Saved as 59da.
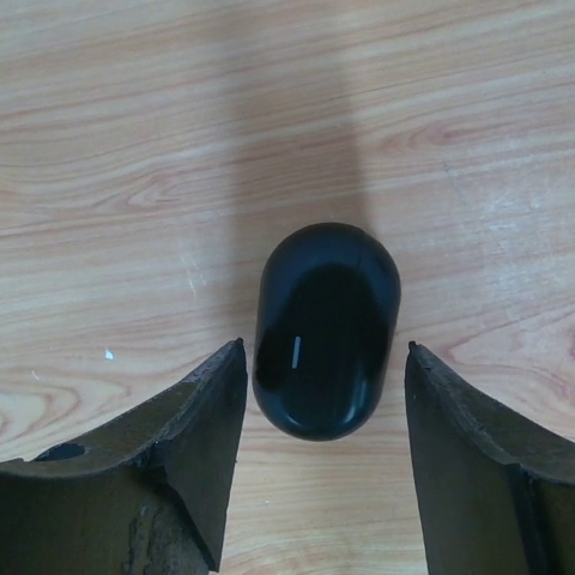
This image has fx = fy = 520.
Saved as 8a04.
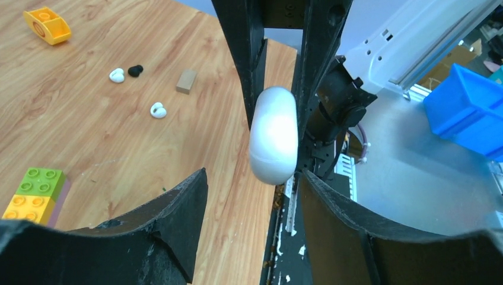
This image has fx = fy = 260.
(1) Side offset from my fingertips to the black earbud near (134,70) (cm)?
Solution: 20.7 to the left
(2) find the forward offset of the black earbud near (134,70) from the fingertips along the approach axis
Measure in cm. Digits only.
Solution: 29.3
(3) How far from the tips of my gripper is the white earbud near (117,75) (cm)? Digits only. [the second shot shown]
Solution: 37.6
